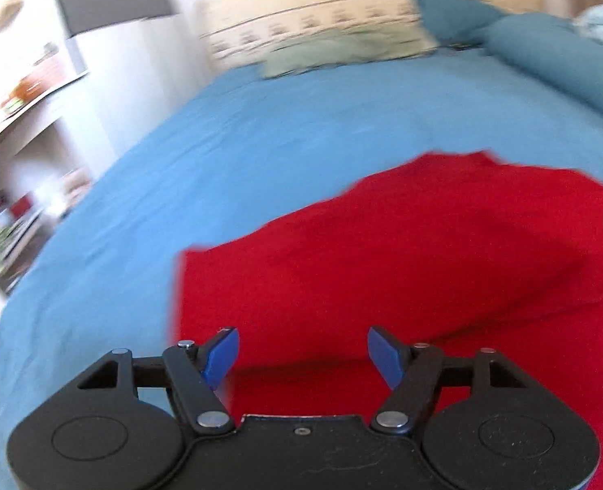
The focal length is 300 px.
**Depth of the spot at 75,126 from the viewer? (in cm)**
It's about 63.3 cm away.

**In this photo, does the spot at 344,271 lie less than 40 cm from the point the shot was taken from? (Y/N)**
Y

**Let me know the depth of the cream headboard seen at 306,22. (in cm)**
Its depth is about 111.4 cm.

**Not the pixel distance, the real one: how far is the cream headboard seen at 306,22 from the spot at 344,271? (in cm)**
Straight line: 137.2 cm.

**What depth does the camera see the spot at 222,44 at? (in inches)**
Looks like 47.6 in.

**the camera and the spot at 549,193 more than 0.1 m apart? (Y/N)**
Y

